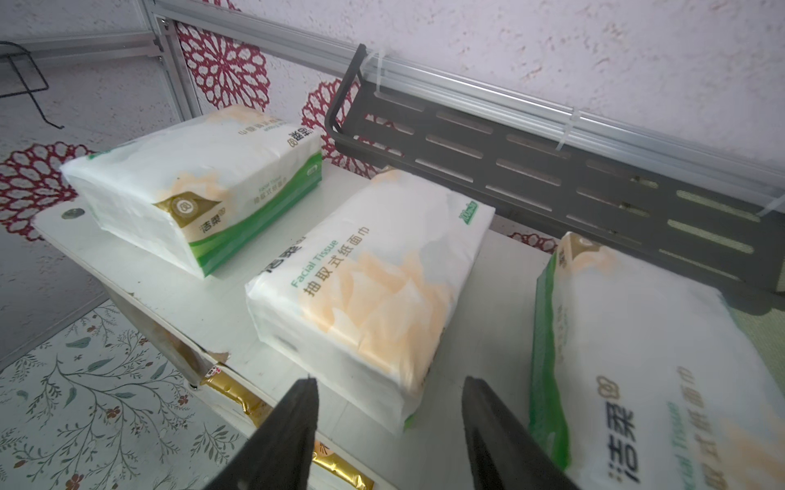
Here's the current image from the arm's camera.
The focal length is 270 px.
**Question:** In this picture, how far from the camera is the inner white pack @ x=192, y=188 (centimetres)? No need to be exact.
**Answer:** 15 cm

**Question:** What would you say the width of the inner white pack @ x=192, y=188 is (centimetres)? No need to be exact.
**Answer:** 10 cm

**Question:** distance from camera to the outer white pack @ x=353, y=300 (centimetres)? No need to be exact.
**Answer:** 12 cm

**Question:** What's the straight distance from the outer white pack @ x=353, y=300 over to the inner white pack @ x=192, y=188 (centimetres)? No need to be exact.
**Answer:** 12 cm

